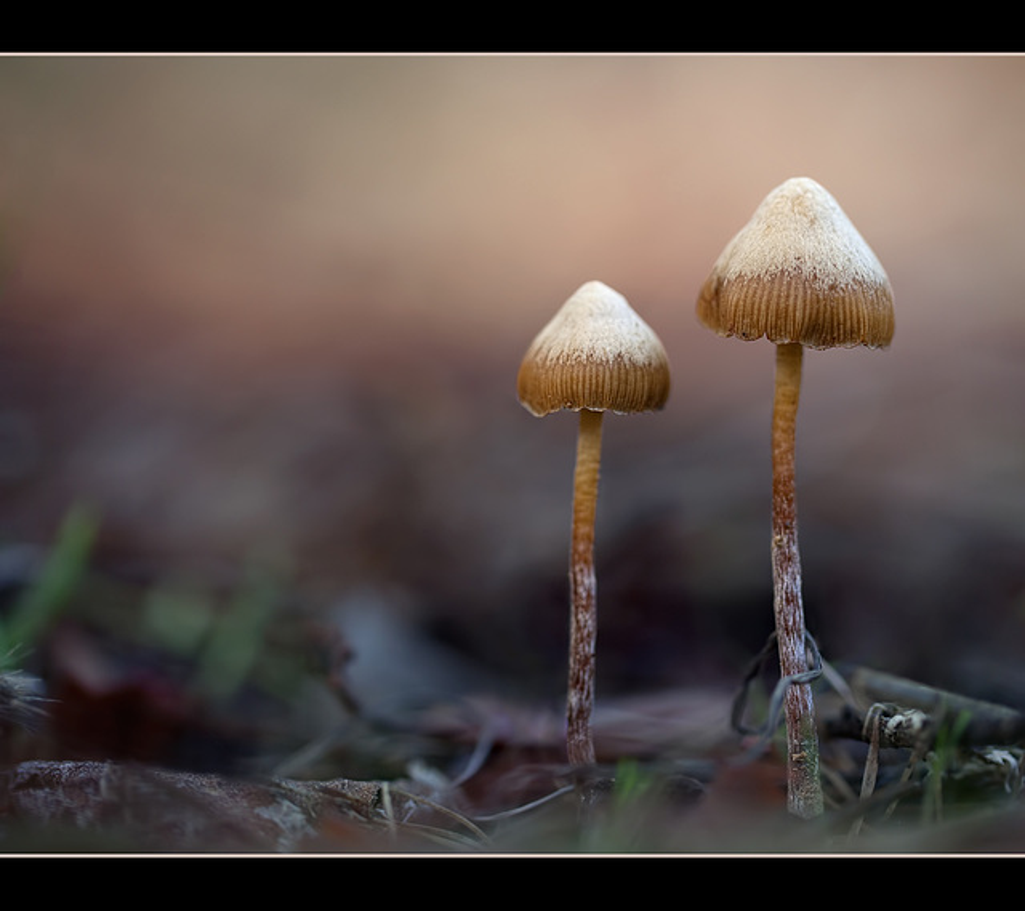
How wide is the tall mushroom at (798, 313) from the gripper's point of view in cm? Number only.

1.9

What's the physical length of the tall mushroom at (798, 313) in cm? Number only.

6.4

